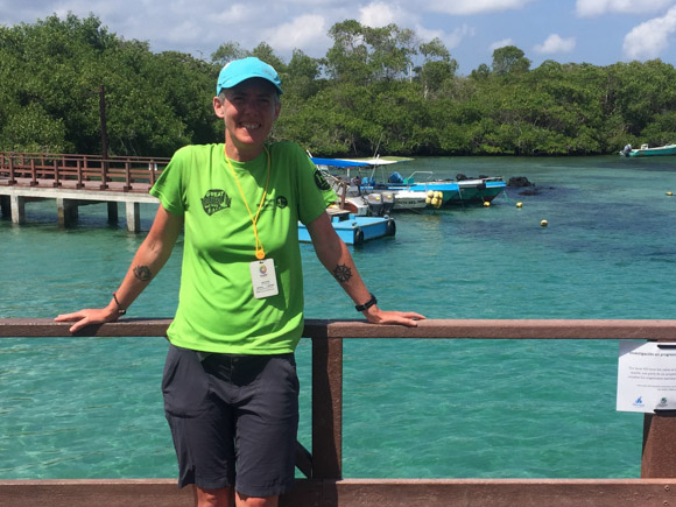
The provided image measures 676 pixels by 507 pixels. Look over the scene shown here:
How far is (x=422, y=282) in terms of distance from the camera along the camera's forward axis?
24.4 m

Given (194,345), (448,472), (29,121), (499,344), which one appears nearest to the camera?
(194,345)

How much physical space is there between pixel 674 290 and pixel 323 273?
1001cm

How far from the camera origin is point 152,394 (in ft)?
42.2

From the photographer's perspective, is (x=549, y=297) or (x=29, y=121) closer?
(x=549, y=297)

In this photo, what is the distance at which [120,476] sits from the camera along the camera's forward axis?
32.6ft

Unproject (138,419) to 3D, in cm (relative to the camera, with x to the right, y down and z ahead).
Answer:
(-263, 218, 1178)

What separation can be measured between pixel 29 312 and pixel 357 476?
12257 mm

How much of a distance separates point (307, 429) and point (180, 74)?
50.7m

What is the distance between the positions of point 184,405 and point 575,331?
4.49ft

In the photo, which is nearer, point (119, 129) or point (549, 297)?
point (549, 297)

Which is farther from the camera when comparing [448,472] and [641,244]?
[641,244]

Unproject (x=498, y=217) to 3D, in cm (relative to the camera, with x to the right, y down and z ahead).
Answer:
(706, -158, 3948)

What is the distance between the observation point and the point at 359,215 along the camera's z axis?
32.7 metres

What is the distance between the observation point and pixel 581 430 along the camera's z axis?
11.4 metres

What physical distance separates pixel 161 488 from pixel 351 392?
1030cm

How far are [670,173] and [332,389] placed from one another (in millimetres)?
72754

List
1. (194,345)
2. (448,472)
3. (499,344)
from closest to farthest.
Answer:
(194,345), (448,472), (499,344)

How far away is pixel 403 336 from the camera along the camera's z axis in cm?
316

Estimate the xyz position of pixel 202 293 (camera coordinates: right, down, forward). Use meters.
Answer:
(-0.43, 0.13, 2.88)

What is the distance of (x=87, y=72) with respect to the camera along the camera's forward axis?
49.1 meters

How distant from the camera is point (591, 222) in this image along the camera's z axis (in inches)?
1522

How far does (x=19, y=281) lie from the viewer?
23104 mm
